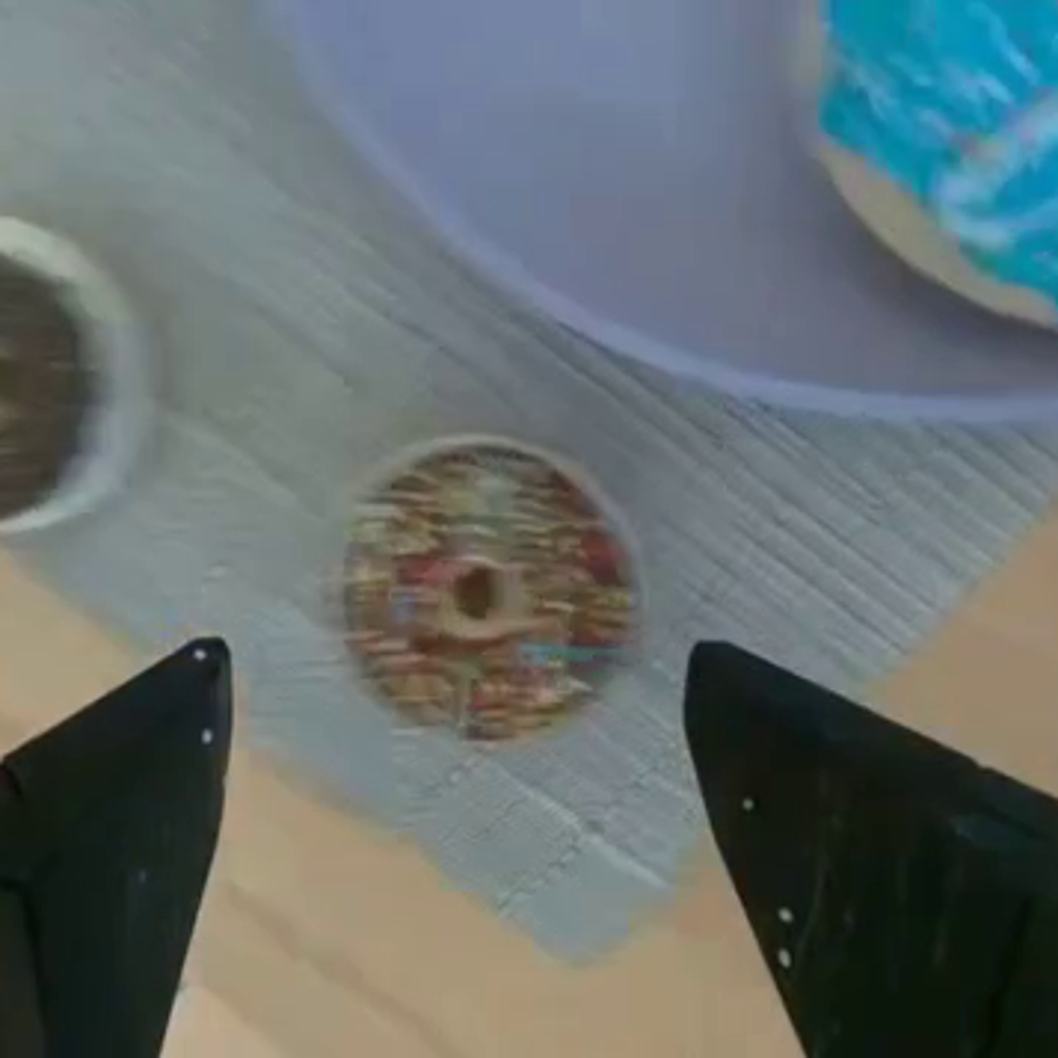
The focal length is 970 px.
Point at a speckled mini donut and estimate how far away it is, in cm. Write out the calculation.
Pixel: (487, 594)
Edges: (457, 439), (516, 736)
Apparent size = √((516 − 457)² + (736 − 439)²) = 303 px
Physical size ≈ 4.9 cm
Distance from the camera = focal length × physical size / apparent size = 970 × 4.9 / 303 = 15.7 cm
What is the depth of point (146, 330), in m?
0.165
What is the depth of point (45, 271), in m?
0.148
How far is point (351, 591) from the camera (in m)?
0.162
